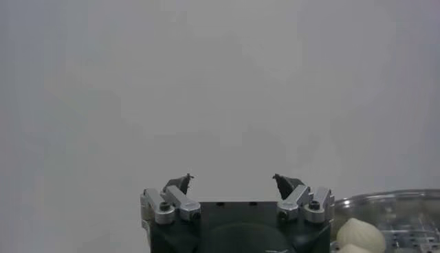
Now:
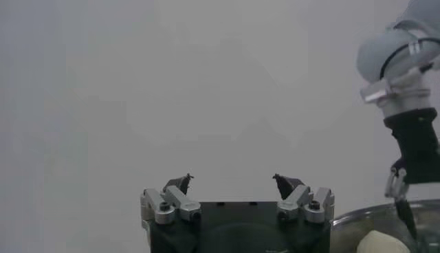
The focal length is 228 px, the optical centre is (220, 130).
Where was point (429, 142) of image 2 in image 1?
moved
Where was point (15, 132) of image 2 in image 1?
[6, 120]
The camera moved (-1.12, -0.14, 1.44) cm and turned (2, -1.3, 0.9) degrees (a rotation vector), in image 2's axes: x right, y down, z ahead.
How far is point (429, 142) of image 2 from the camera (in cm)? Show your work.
Same point in image 1: it moved, so can't triangulate
Estimated depth ≈ 33.9 cm
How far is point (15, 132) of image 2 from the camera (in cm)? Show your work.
Same point in image 1: (6, 120)
Lens distortion: small
Corrected for the turn = (6, 120) rotated by (-2, 1.3, -0.9) degrees = (16, 131)
Disparity in x = 16 − 15 = 1 px, too small to triangulate
Estimated depth ≈ 57.5 cm
